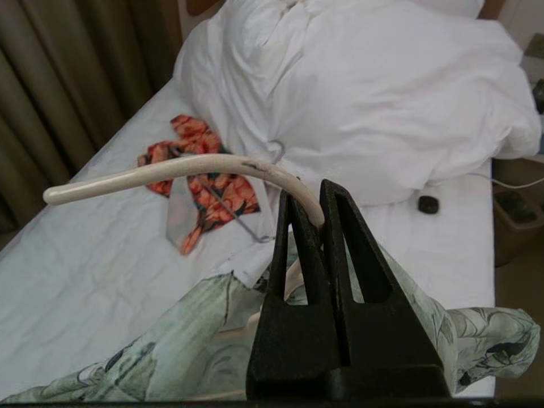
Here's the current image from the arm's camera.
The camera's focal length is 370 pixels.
[INFO] nearer the camera, point (20, 329) or point (501, 228): point (20, 329)
[INFO] distant one of point (293, 151), point (107, 55): point (107, 55)
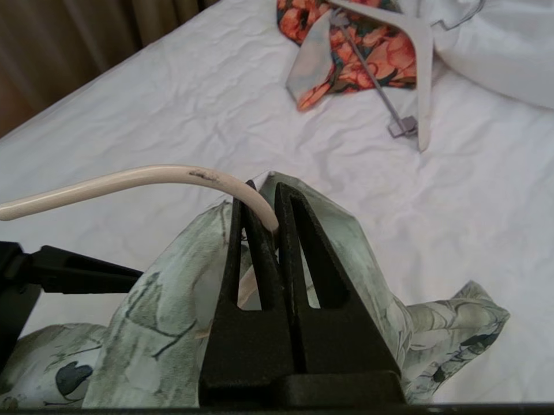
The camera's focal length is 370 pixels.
[INFO] distant one of the orange flowery cloth at (365, 49), point (506, 384): the orange flowery cloth at (365, 49)
